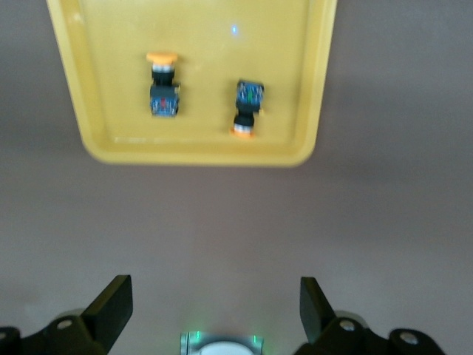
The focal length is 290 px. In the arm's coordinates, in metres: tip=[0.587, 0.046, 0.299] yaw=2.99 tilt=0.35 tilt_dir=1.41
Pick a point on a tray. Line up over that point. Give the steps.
Tray: at (311, 88)
Going straight down, the gripper lands at: (229, 130)
Gap right in the picture ~ 0.112 m
Gap up in the picture ~ 0.064 m
Picture right, in the arm's axes = (cos(yaw), sin(yaw)) = (cos(2.99), sin(2.99)) = (-0.989, 0.151)
Picture up, in the arm's axes = (-sin(yaw), cos(yaw)) = (-0.151, -0.989)
Move = gap right * picture right + gap up * picture up = 0.112 * (-0.989, 0.151) + 0.064 * (-0.151, -0.989) = (-0.120, -0.046) m
Target = tip + move = (0.587, 0.046) + (-0.120, -0.046) = (0.467, 0.000) m
Length of the move = sqrt((-0.120)**2 + (-0.046)**2) = 0.129 m
Lined up to begin with (within 0.02 m)? 0.129 >= 0.02, so no
